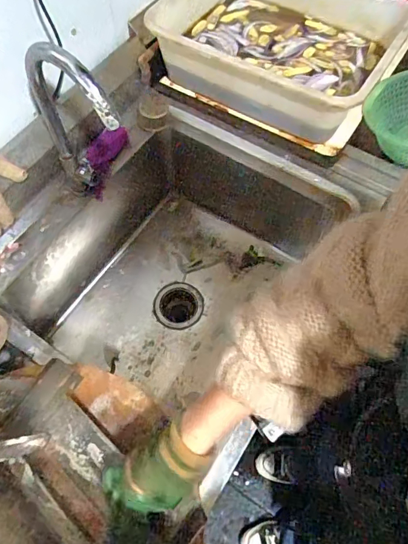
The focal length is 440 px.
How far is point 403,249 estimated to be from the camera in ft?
0.932

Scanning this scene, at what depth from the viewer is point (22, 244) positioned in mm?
773

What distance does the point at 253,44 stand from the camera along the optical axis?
887 millimetres

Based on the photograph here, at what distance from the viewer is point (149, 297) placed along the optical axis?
100.8cm

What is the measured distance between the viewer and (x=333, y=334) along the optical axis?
15.59 inches

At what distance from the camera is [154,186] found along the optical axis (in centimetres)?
97.7

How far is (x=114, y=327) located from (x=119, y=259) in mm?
158

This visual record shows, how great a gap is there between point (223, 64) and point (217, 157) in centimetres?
19.2

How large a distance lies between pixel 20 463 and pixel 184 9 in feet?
2.863

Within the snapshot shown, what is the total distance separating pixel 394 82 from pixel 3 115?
76.0cm

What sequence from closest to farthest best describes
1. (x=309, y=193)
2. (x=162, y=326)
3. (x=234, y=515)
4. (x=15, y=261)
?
1. (x=15, y=261)
2. (x=309, y=193)
3. (x=162, y=326)
4. (x=234, y=515)

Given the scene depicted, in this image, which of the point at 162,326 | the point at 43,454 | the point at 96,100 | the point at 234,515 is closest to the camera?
the point at 96,100

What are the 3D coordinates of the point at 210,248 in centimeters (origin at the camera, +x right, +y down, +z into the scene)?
(1.5, -5.7, 103.8)

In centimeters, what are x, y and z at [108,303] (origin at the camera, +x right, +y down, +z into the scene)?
(-21.7, 6.9, 98.4)

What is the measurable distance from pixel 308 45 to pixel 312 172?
0.272 meters

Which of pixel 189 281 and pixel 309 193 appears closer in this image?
pixel 309 193

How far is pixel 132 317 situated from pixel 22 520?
1.642ft

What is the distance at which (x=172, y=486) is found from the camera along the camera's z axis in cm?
47.9

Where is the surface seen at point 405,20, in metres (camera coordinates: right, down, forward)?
(0.397, -0.495, 0.838)

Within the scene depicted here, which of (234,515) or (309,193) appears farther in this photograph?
(234,515)

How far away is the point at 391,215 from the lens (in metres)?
0.302

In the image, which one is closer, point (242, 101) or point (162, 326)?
point (242, 101)

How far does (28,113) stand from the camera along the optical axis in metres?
0.764
